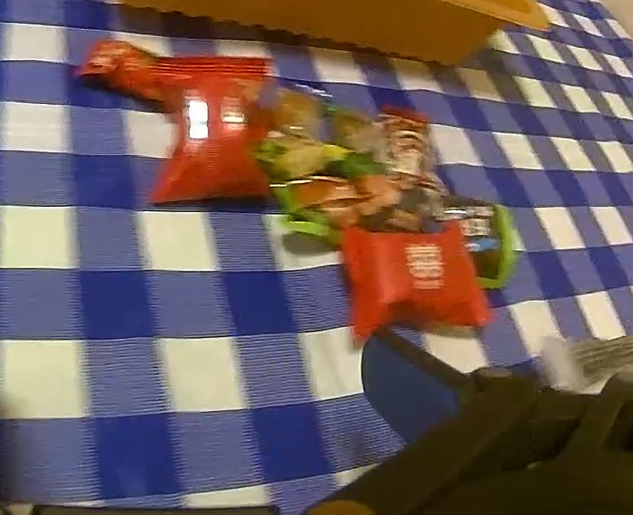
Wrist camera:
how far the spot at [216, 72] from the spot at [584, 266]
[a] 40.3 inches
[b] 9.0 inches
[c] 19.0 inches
b
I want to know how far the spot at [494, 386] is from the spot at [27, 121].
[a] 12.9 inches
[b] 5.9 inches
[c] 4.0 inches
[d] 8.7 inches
d
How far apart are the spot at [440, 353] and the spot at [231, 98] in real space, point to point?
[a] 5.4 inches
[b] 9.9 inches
a
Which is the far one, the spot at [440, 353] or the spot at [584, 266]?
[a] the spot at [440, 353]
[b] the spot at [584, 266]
b
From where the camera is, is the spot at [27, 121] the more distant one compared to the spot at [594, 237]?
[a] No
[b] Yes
a
